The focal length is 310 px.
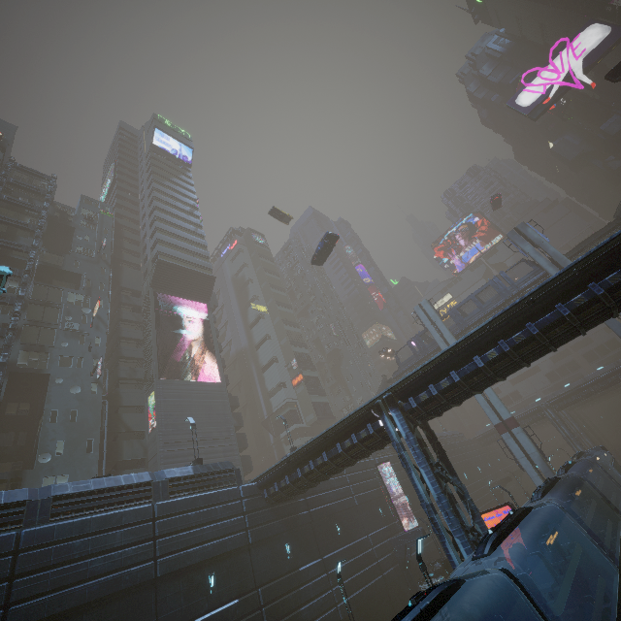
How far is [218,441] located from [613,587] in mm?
33526

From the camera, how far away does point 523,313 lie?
13.9m

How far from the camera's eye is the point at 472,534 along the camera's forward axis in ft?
47.7

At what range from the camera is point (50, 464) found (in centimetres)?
2648

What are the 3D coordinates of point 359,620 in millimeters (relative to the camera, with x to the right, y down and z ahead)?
(3543, 22418, 22453)

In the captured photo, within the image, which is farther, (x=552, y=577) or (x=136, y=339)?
(x=136, y=339)

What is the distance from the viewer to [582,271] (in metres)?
12.7

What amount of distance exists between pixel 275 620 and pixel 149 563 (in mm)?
8607

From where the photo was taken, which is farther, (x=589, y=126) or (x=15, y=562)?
(x=589, y=126)

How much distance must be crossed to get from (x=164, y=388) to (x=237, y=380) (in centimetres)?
3833

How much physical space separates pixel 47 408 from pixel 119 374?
8298 mm

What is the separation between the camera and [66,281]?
3984cm

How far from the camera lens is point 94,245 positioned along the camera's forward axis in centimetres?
4472

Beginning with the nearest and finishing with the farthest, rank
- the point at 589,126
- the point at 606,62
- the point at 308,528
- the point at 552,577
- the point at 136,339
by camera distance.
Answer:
1. the point at 552,577
2. the point at 308,528
3. the point at 136,339
4. the point at 606,62
5. the point at 589,126

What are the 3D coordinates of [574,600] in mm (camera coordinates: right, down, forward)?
(10704, 11726, 12570)

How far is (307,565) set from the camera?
22.4 meters

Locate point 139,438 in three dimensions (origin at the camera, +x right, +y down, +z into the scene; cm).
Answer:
(-1886, 1405, 3419)

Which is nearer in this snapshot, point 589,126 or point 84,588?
point 84,588

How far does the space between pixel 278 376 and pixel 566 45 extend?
7305cm

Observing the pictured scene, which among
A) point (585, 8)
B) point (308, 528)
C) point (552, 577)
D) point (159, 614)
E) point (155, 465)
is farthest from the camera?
point (585, 8)

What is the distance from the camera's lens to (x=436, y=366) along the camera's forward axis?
1719cm

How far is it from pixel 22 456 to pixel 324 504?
28350 mm

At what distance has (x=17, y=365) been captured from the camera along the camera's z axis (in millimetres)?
29562
